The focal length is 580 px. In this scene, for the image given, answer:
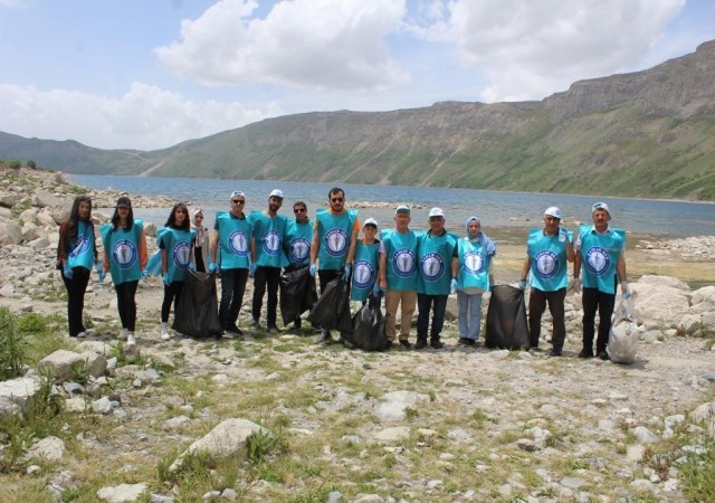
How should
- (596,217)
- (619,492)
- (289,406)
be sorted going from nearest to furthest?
(619,492) < (289,406) < (596,217)

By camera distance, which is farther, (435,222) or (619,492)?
(435,222)

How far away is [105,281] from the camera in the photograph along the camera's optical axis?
46.3 feet

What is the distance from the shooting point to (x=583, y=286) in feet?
29.9

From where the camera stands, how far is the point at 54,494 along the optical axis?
441 centimetres

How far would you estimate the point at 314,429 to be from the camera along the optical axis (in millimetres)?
5887

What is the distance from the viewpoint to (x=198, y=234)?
9758 millimetres

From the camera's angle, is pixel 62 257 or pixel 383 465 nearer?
pixel 383 465

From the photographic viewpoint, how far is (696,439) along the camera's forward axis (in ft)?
17.8

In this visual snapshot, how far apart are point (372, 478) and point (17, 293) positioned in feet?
34.6

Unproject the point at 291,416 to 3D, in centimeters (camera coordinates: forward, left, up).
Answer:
(623, 71, -176)

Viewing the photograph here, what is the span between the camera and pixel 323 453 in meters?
5.33

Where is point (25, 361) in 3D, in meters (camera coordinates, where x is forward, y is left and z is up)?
(7.02, 4.01, -1.33)

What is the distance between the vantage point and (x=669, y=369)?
861 centimetres

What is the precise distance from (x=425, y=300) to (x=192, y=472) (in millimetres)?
5608

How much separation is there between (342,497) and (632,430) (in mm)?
3257

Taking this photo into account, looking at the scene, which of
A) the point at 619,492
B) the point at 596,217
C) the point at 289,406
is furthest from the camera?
the point at 596,217

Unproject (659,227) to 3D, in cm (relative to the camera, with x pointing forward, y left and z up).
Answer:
(6088, -3161, 251)

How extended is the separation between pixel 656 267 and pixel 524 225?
26017 millimetres

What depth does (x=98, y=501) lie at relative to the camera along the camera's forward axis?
14.2 feet

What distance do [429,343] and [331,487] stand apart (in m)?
5.56

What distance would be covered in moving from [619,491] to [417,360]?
13.9 feet
